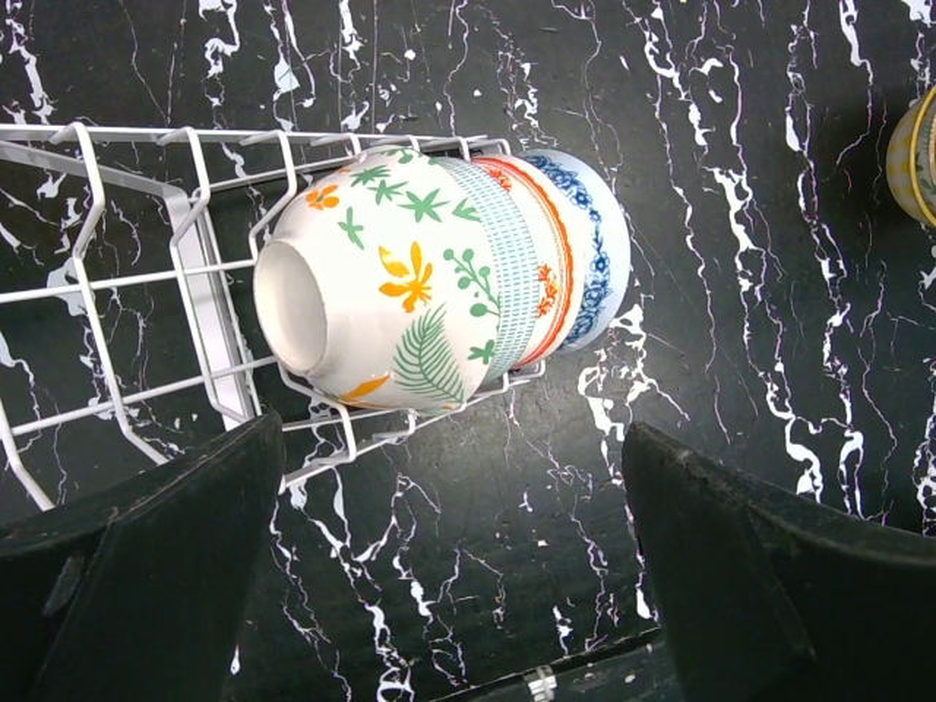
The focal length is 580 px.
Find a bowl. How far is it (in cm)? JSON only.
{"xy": [378, 285], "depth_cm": 20.1}
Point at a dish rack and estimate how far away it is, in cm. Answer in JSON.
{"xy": [199, 269], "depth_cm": 25.0}
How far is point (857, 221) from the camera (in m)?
0.417
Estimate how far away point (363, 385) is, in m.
0.220
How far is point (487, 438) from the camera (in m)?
0.403
